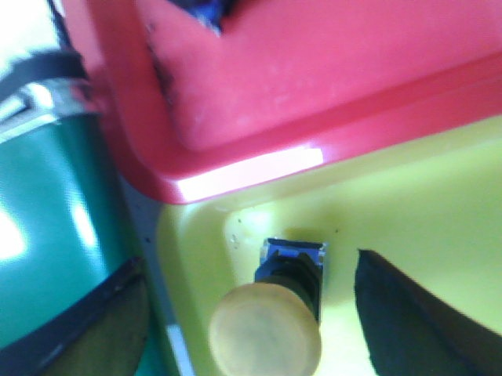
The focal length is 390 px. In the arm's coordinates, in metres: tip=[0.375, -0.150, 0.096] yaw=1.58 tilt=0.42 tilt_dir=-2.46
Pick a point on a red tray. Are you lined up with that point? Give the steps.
Red tray: at (306, 85)
Spot straight below the gripper: (291, 245)
Error right in the image ≈ 0.006 m
Error up in the image ≈ 0.074 m
Image right, in the arm's axes = (cos(yaw), sin(yaw)) = (cos(1.58), sin(1.58)) = (-0.009, 1.000)
Image up, in the arm's axes = (-sin(yaw), cos(yaw)) = (-1.000, -0.009)
Move = error right * image right + error up * image up = 0.006 * (-0.009, 1.000) + 0.074 * (-1.000, -0.009) = (-0.074, 0.005) m
Target = tip + move = (0.375, -0.150) + (-0.074, 0.005) = (0.301, -0.145) m
Length of the move = sqrt((-0.074)^2 + 0.005^2) = 0.074 m
Lined up (within 0.02 m)? 0.074 >= 0.02, so no
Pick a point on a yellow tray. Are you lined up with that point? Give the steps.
Yellow tray: at (419, 201)
Spot straight below the gripper: (291, 245)
Error right in the image ≈ 0.055 m
Error up in the image ≈ 0.017 m
Image right, in the arm's axes = (cos(yaw), sin(yaw)) = (cos(1.58), sin(1.58)) = (-0.009, 1.000)
Image up, in the arm's axes = (-sin(yaw), cos(yaw)) = (-1.000, -0.009)
Move = error right * image right + error up * image up = 0.055 * (-0.009, 1.000) + 0.017 * (-1.000, -0.009) = (-0.017, 0.055) m
Target = tip + move = (0.375, -0.150) + (-0.017, 0.055) = (0.358, -0.095) m
Length of the move = sqrt((-0.017)^2 + 0.055^2) = 0.058 m
Lined up (within 0.02 m)? 0.058 >= 0.02, so no
